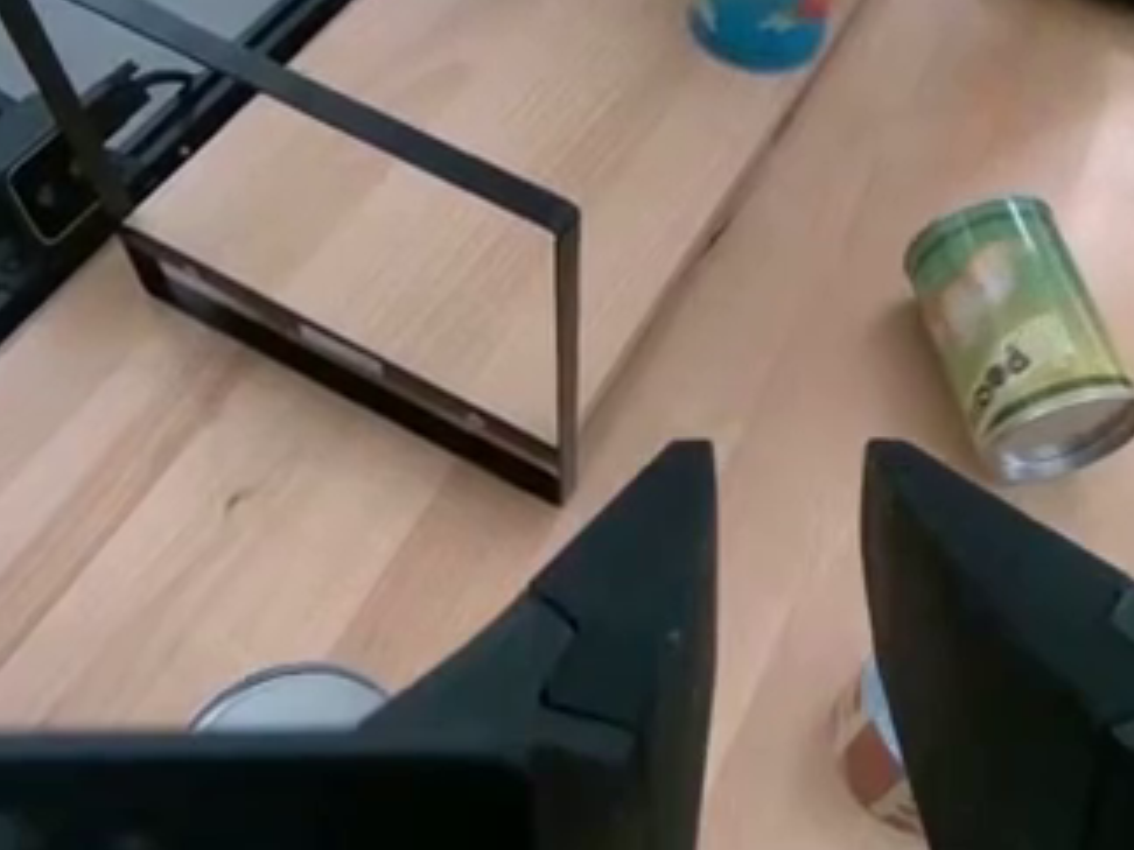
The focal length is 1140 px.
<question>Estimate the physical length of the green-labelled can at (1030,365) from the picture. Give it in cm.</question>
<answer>11.2 centimetres</answer>
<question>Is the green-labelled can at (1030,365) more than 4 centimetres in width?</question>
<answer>yes</answer>
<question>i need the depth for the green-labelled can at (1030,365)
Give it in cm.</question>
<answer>41.9 centimetres</answer>
